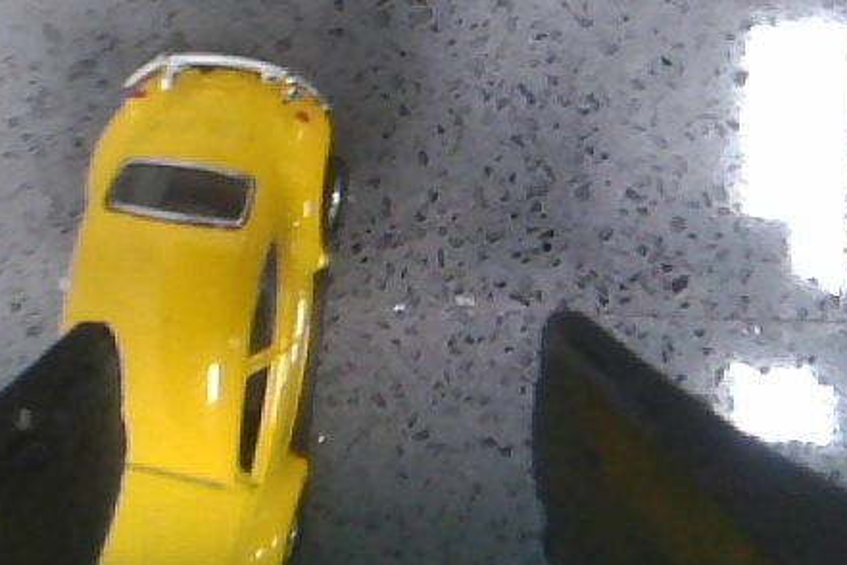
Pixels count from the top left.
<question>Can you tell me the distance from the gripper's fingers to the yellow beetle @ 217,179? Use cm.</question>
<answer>5.3cm</answer>
